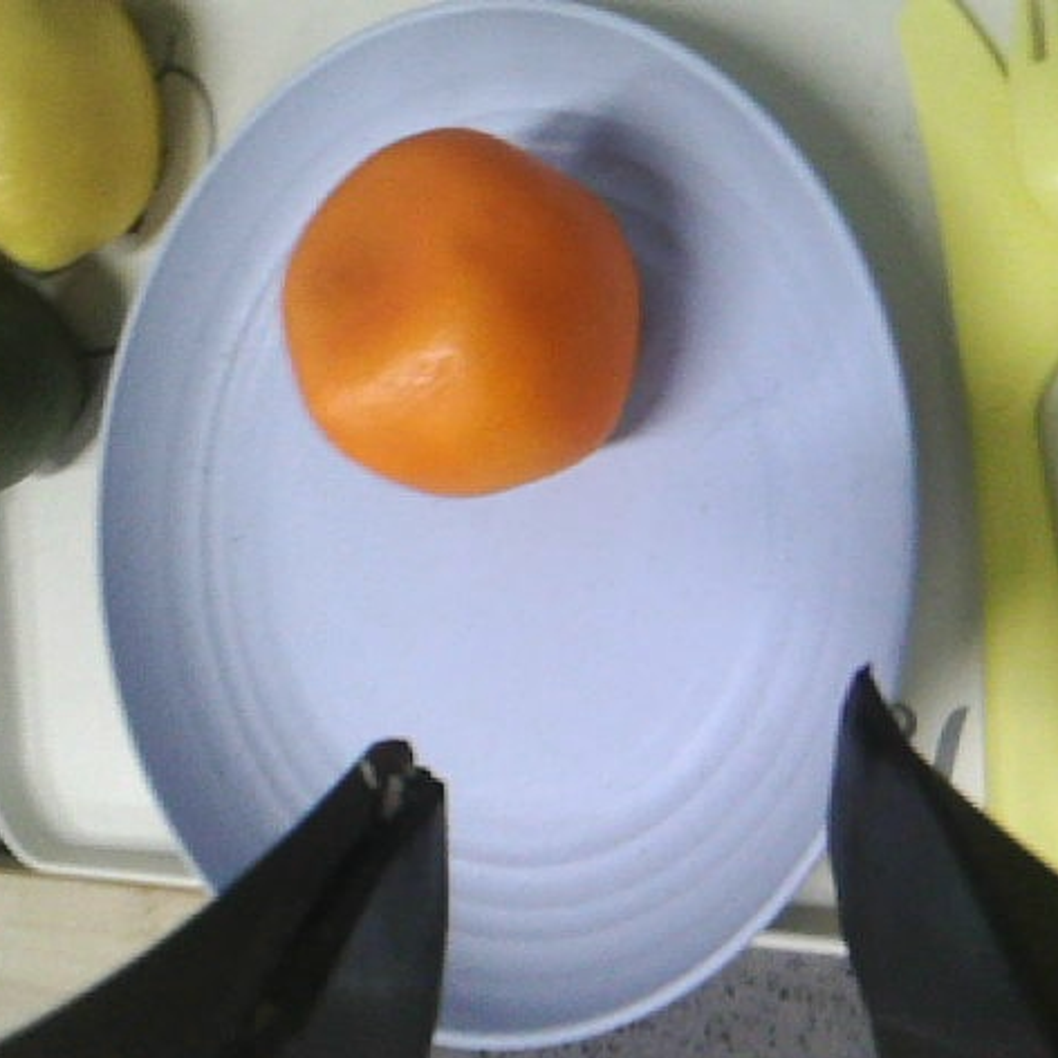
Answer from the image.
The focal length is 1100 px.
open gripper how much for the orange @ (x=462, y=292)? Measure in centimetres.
That'd be about 6.9 centimetres.
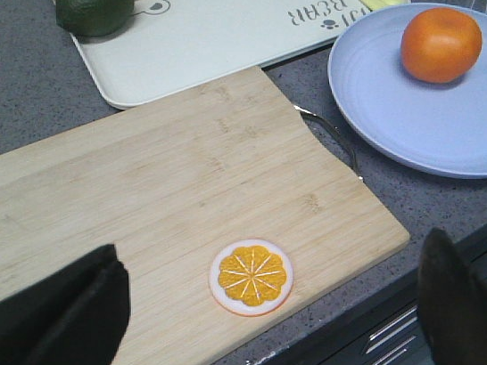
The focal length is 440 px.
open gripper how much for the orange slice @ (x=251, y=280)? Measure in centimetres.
That'd be about 5.7 centimetres.
